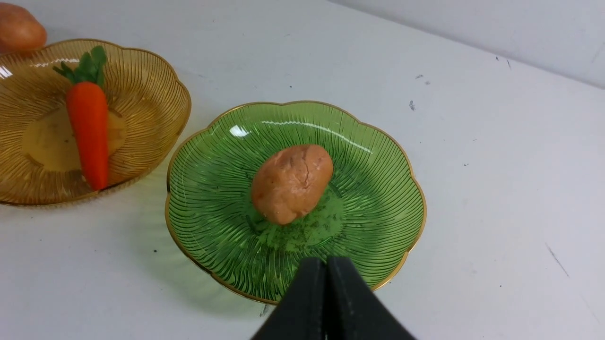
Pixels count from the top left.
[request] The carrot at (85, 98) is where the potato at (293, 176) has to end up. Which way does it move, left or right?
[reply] left
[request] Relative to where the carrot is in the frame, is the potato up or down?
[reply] down
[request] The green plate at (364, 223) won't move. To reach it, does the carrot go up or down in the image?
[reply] down
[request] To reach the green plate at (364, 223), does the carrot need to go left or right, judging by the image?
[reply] right
